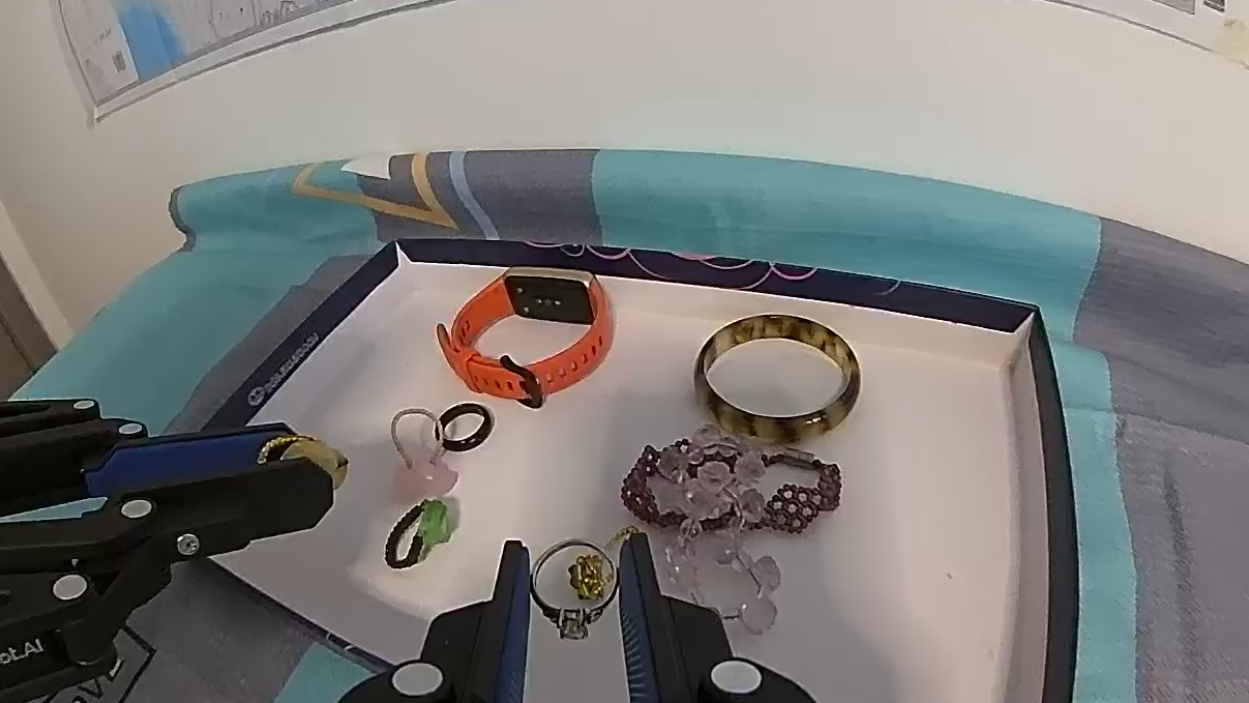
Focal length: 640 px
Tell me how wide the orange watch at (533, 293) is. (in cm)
6.7
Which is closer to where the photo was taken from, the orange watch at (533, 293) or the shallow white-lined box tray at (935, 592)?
shallow white-lined box tray
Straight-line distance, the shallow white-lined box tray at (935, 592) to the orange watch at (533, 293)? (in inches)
7.7
